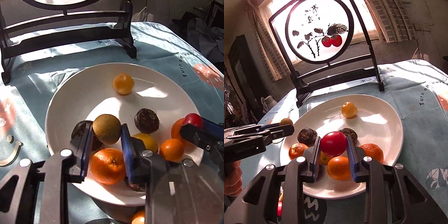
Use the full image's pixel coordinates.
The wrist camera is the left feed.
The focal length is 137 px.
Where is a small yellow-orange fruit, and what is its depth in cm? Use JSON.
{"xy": [123, 84], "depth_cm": 24.2}
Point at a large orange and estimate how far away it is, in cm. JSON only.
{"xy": [108, 166], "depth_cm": 13.2}
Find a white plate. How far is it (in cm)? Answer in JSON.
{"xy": [69, 98], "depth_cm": 22.5}
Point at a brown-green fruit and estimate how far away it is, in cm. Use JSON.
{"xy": [107, 129], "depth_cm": 11.2}
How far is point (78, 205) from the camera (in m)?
0.13
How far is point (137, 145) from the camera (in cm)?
9.0
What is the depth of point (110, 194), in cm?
12.4
